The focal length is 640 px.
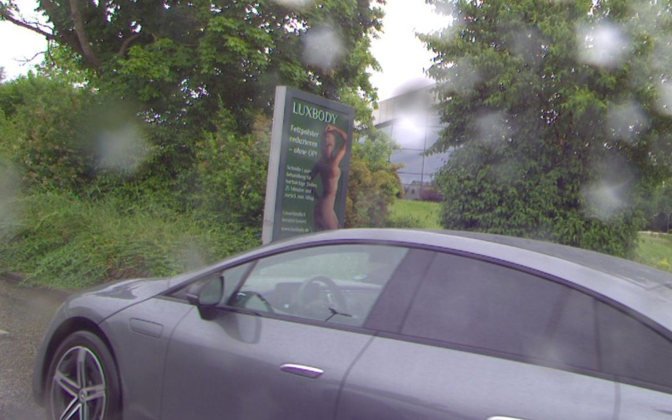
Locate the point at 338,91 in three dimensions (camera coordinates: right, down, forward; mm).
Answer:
(117, -2700, 15322)

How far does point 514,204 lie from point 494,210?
0.85 ft

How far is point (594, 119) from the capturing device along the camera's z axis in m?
6.78

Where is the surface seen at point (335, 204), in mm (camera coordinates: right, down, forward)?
(13, -71, 9229)

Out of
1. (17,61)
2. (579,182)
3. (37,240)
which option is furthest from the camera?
(17,61)

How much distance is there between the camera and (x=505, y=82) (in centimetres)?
622

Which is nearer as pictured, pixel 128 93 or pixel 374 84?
pixel 128 93

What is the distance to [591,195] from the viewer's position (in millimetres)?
7218

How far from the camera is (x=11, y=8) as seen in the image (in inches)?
622

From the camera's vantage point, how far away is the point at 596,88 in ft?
20.8

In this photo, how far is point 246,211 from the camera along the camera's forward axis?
1002 centimetres

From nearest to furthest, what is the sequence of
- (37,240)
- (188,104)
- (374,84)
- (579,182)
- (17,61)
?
1. (579,182)
2. (37,240)
3. (188,104)
4. (17,61)
5. (374,84)

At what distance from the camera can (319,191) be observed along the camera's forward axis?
29.3 feet

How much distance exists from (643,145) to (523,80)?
1.61 metres

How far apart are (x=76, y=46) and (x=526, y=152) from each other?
32.7ft

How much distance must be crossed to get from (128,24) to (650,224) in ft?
32.4

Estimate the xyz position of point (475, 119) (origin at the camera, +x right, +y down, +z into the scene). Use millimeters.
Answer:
(1724, -1084, 7707)

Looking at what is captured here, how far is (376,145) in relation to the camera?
72.0ft

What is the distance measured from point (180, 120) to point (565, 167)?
271 inches

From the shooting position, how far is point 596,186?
7.19 metres

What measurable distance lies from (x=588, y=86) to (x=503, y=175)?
1.37 m

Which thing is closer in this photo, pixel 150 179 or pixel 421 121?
pixel 150 179

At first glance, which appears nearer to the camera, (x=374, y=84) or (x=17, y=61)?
(x=17, y=61)
